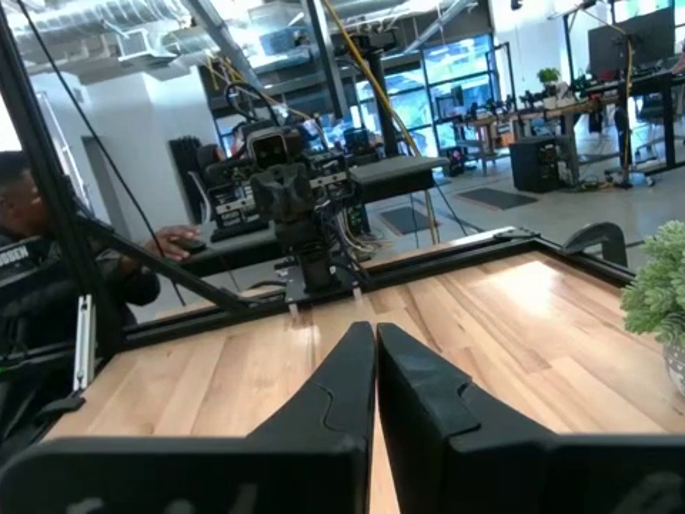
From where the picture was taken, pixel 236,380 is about 57.6 cm away.
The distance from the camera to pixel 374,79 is 138.8 cm.
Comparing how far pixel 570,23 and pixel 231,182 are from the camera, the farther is pixel 570,23.
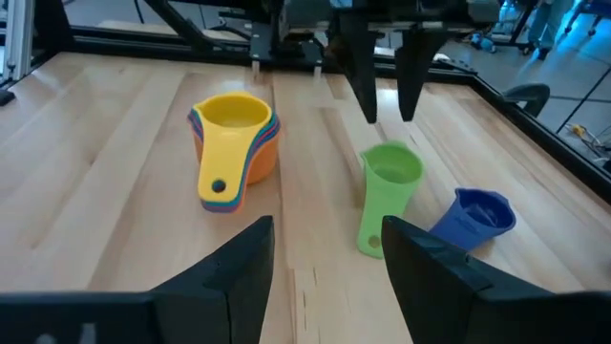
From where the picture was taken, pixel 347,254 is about 26.2 cm away.
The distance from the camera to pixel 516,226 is 31.6 cm.
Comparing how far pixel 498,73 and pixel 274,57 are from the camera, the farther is pixel 498,73.
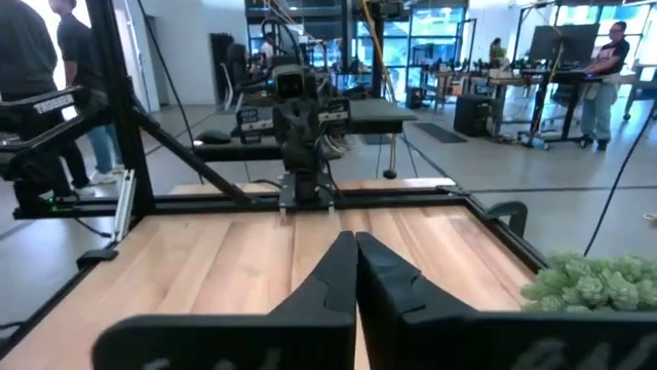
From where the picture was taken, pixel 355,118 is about 106.2 cm away.
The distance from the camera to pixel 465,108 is 463.0 cm.
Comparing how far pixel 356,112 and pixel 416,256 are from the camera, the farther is pixel 356,112.
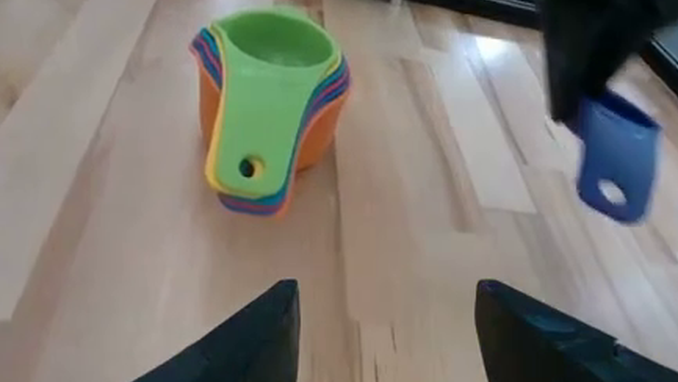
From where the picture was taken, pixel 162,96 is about 32.7 cm away.
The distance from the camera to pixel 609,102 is 24.2 cm.
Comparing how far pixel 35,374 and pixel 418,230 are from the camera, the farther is pixel 418,230.
